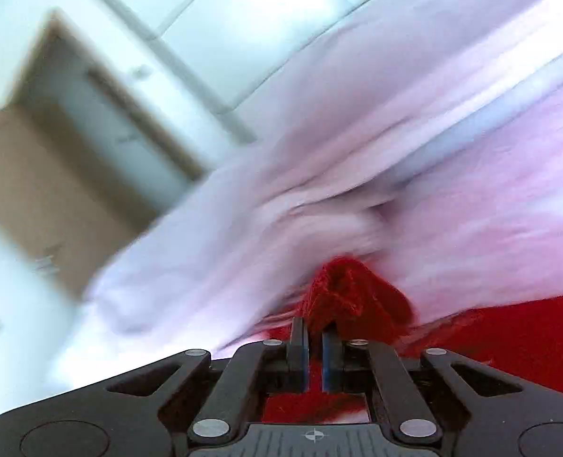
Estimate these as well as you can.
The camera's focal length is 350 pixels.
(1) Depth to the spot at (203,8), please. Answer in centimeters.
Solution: ~145.6 cm.
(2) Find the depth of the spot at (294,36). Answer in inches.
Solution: ~60.4 in.
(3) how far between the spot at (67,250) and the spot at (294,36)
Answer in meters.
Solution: ~1.673 m.
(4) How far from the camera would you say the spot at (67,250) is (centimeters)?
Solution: ~176.9 cm.
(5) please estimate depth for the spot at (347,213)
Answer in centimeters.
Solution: ~39.5 cm.
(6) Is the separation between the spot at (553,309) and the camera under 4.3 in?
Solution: No.
